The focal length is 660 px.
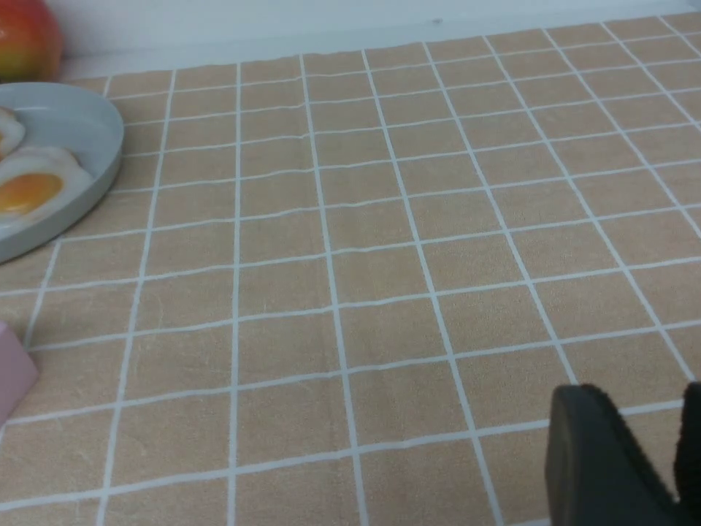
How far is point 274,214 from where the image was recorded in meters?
0.375

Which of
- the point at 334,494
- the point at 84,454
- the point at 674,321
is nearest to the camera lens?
the point at 334,494

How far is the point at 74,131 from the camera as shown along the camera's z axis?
448mm

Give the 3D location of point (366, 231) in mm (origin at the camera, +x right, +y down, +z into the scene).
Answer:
(9, -17, 358)

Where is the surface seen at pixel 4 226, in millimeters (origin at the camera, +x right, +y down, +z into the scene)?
(-189, -20, 372)

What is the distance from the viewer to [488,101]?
0.450m

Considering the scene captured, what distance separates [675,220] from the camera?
1.137ft

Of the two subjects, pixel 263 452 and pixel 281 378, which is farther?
pixel 281 378

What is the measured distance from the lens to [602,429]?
0.305 feet

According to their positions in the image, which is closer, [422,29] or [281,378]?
[281,378]

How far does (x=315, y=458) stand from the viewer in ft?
0.851

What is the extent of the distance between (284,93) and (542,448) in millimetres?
318

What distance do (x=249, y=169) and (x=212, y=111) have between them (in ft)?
0.263

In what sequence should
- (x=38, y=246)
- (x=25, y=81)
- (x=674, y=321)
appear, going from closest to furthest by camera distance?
1. (x=674, y=321)
2. (x=38, y=246)
3. (x=25, y=81)

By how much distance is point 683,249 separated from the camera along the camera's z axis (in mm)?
330

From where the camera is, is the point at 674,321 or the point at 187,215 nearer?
the point at 674,321

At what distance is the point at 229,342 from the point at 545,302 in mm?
149

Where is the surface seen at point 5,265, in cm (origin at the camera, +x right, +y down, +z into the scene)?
(-18.2, 0.1, 35.9)

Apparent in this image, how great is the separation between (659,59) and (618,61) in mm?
29

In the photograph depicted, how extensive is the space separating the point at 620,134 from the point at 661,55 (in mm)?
116

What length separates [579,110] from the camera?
43.2cm

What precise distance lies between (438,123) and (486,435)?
0.235 metres

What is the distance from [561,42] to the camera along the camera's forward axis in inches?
19.91
